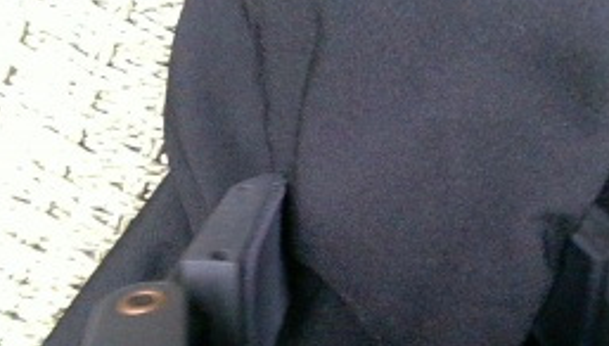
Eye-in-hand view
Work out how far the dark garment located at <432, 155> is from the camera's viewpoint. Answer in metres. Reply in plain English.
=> Around 0.102 m.
